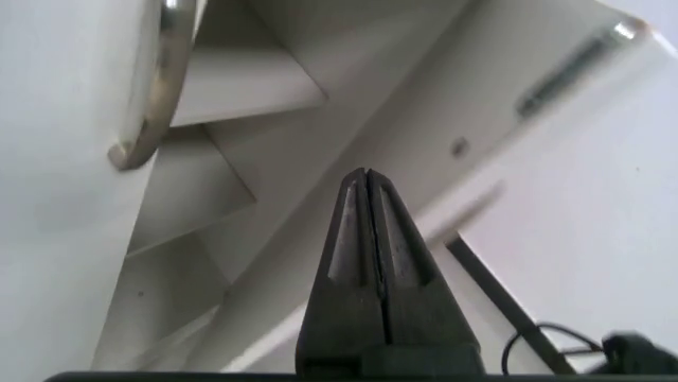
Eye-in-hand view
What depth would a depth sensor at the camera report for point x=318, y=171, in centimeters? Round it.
Estimated at 42 cm.
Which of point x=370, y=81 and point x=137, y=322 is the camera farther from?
Point x=137, y=322 lies farther out.
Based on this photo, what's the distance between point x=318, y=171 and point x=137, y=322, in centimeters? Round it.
That's roughly 38 cm.
